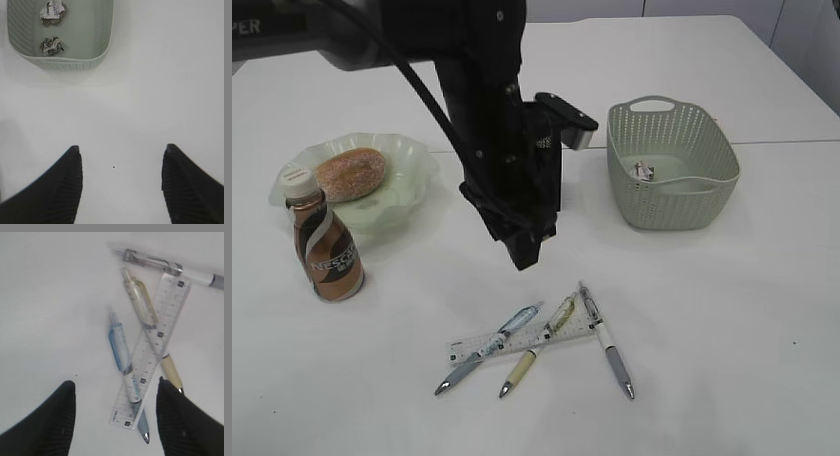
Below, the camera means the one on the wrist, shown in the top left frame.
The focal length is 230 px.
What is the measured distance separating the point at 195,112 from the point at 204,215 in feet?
1.30

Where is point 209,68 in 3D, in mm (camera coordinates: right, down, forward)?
(195, -86, 447)

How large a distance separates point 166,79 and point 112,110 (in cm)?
12.2

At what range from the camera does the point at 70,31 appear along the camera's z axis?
17.25 inches

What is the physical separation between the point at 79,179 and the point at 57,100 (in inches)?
12.87

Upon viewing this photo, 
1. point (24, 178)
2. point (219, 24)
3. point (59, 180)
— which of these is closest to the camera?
point (59, 180)

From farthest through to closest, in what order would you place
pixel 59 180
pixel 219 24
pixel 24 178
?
1. pixel 219 24
2. pixel 24 178
3. pixel 59 180

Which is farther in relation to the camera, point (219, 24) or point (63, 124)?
point (219, 24)

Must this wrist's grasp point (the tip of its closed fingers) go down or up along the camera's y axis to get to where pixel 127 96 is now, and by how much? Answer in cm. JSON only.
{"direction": "up", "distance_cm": 4.9}

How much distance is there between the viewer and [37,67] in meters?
0.43

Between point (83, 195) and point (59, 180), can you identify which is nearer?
point (59, 180)

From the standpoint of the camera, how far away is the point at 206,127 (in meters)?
0.43

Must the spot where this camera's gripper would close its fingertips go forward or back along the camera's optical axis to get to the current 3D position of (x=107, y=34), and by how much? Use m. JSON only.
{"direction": "forward", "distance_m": 0.255}

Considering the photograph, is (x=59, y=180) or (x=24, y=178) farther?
(x=24, y=178)

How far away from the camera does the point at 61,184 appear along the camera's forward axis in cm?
8.3

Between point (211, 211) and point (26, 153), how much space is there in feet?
1.28

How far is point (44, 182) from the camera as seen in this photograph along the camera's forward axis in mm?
84

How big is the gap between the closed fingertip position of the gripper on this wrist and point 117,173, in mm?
305

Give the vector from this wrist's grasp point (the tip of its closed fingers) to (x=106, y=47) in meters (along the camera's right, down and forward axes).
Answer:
(-0.014, -0.123, 0.237)

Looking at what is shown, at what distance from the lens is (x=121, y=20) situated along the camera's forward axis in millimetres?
447

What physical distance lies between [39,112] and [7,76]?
0.09m

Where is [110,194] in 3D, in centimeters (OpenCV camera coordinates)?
(-0.2, 14.4, 40.9)

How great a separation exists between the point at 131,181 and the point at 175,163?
336mm

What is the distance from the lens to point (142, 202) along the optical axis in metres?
0.41

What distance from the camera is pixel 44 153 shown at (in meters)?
0.41

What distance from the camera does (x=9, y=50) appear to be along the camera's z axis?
1.402 feet

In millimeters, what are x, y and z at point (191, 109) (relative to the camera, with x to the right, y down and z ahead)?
(152, -4, 435)
